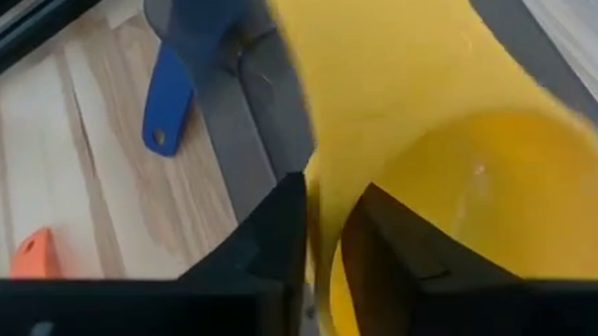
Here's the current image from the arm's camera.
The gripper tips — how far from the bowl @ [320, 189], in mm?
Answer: The fingertips are 17 mm from the bowl @ [320, 189].
